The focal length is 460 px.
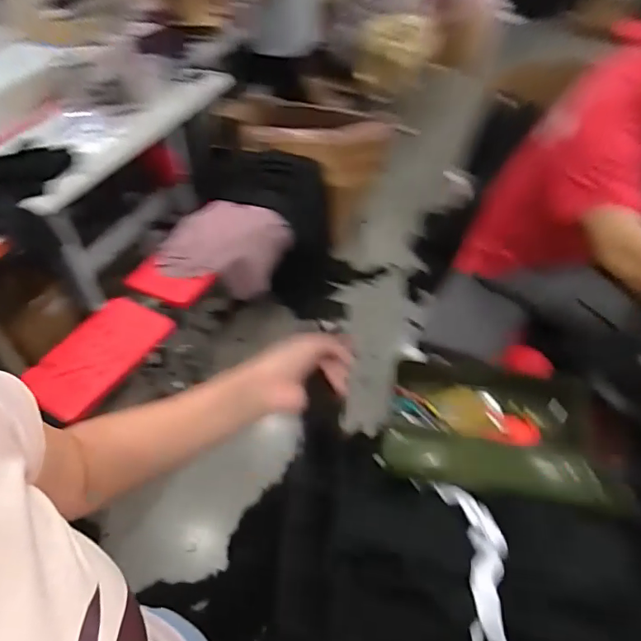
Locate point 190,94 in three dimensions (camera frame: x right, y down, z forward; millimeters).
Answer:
(-550, -909, 1983)

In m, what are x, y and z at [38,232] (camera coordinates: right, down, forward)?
(-0.918, -0.282, 1.437)

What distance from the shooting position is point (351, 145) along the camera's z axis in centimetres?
238.8

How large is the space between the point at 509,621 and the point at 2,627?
0.834 metres

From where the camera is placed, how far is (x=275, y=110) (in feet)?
8.362

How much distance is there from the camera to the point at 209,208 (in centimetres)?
180.7

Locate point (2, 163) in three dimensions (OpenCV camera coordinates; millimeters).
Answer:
(-1039, -505, 1462)

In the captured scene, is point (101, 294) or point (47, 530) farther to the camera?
point (101, 294)

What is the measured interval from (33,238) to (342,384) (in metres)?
1.420

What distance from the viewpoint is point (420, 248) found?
2385 mm

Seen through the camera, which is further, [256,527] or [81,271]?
[81,271]

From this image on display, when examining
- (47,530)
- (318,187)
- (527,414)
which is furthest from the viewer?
(318,187)

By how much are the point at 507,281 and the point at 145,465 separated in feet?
4.490

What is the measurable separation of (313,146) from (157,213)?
3.118 feet

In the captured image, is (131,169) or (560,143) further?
(131,169)

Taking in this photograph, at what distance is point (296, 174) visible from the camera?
2.005 meters

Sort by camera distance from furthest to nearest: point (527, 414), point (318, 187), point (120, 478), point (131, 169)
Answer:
point (318, 187) > point (131, 169) > point (527, 414) > point (120, 478)

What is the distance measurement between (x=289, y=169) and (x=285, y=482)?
127.2 cm

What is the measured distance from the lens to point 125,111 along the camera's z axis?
6.158 feet

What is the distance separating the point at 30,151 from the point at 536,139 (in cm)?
153.7

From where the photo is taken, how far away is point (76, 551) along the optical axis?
22.6 centimetres

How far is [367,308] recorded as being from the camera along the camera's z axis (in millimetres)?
2252

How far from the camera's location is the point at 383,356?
2012 millimetres
